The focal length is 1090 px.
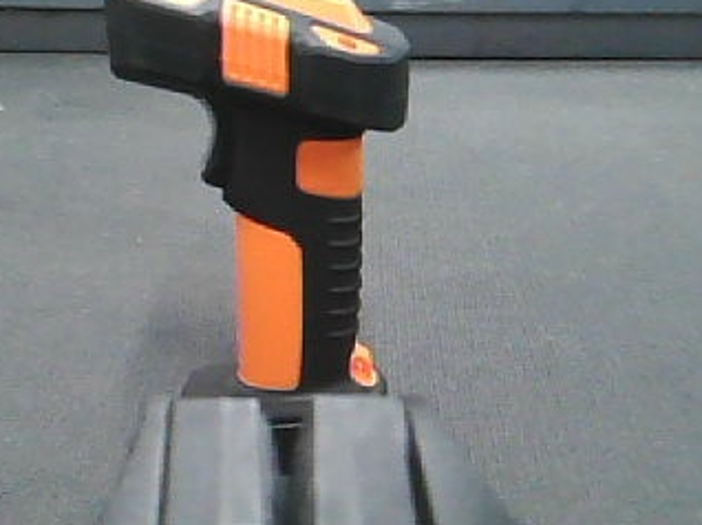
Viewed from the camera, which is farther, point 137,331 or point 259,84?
point 137,331

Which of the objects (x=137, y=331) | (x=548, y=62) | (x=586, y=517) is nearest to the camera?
(x=586, y=517)

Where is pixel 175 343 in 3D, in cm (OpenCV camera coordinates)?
(-7.8, 3.6, 48.8)

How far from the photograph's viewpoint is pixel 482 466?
408 mm

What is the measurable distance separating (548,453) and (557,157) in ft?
1.114

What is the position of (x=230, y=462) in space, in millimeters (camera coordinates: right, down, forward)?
(-10, 17, 97)

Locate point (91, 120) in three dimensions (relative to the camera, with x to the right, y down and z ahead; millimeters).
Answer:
(-187, -103, 784)

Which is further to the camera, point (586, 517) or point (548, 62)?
point (548, 62)

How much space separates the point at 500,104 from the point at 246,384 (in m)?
0.478

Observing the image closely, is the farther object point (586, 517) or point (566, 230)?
point (566, 230)

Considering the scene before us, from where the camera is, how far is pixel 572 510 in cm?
38.6

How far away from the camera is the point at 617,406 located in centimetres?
44.6

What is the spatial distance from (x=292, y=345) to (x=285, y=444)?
290mm

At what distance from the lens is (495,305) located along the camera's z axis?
0.527 meters

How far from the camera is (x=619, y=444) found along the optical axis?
0.422m

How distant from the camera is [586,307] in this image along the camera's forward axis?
0.525 meters

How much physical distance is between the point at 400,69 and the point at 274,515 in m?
0.269

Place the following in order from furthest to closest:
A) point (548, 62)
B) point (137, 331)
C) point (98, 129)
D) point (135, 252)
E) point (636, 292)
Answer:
point (548, 62)
point (98, 129)
point (135, 252)
point (636, 292)
point (137, 331)

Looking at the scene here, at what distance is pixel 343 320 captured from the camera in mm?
393

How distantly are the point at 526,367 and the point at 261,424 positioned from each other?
38.0cm

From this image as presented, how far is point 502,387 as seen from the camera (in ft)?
1.501

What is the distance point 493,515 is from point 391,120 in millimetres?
262

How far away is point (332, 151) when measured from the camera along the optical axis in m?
0.367
